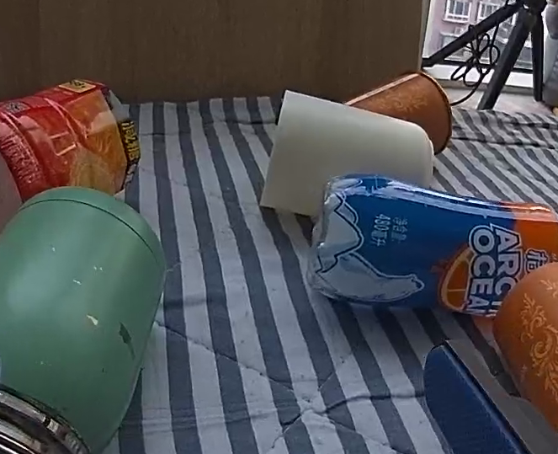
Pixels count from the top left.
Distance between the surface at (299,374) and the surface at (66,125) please Approximately 17.5 cm.
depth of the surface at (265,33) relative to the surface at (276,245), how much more Approximately 16.4 cm.
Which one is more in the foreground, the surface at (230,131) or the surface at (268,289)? The surface at (268,289).
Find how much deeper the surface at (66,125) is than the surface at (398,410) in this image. Approximately 4.3 cm.
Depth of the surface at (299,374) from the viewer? Approximately 22.8 cm.
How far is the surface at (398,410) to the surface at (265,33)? Approximately 37.1 cm.
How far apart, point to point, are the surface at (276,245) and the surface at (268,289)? Approximately 3.9 cm.
